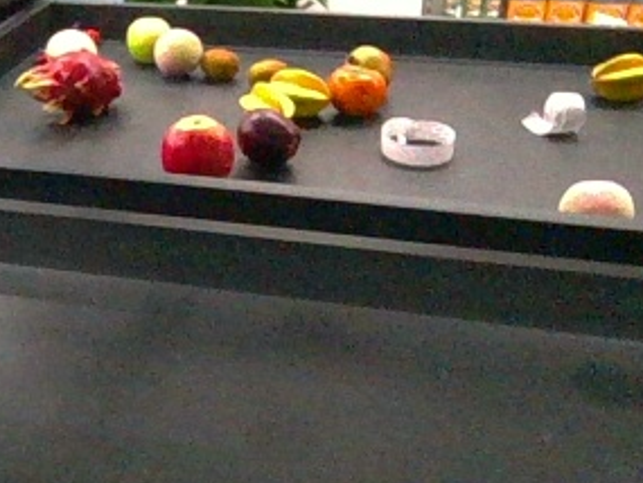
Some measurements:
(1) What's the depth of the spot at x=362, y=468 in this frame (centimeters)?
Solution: Roughly 73.3 centimeters.
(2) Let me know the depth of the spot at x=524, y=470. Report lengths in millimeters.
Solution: Its depth is about 747 millimeters.
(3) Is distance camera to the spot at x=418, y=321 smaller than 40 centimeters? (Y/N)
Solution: N.
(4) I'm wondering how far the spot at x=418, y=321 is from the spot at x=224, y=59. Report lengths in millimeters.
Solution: approx 721 millimeters
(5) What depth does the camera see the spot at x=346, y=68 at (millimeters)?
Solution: The camera is 1384 millimeters from the spot at x=346, y=68.
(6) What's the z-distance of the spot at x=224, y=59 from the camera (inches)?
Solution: I'd say 58.2 inches.
